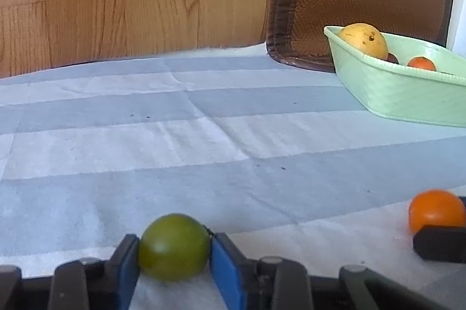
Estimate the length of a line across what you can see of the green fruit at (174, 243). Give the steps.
True size ~ 2.7 cm
Endpoints: (174, 213), (174, 281)
Size in pixels = 281 - 213 = 68 px
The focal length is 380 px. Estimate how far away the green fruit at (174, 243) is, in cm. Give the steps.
Distance = focal length * true size / size in pixels = 380 * 2.7 / 68 = 15.1 cm
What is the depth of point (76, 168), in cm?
23.2
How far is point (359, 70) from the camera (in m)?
0.32
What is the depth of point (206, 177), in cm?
22.9
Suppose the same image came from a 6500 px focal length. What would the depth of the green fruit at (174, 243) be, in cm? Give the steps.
Distance = focal length * true size / size in pixels = 6500 * 2.7 / 68 = 258.1 cm
